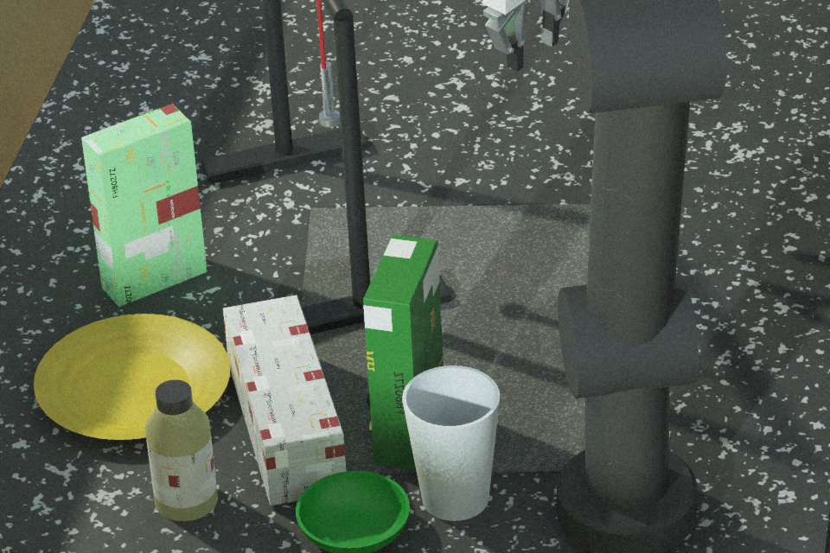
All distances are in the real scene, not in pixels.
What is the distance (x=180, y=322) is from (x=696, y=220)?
0.500m

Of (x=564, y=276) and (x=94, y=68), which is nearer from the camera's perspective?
(x=564, y=276)

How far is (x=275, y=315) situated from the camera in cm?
255.6

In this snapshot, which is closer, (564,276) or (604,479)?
(604,479)

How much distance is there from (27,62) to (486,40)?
571mm

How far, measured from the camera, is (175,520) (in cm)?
245.5

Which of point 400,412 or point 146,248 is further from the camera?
point 146,248

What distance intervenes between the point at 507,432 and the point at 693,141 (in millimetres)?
470

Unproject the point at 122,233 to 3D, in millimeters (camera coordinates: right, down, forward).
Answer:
(-265, -39, 2643)

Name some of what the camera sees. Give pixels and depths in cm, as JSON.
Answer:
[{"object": "box", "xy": [145, 204], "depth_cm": 264.0}]

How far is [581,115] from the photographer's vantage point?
9.516 ft

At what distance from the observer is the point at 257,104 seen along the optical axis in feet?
9.641

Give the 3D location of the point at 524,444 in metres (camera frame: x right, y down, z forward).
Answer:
(0.094, 0.144, 2.509)

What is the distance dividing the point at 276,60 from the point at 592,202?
2.165 ft

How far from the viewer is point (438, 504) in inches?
95.68

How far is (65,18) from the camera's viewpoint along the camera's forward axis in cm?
340.3

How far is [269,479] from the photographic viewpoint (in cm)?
244.1

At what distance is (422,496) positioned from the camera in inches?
96.36
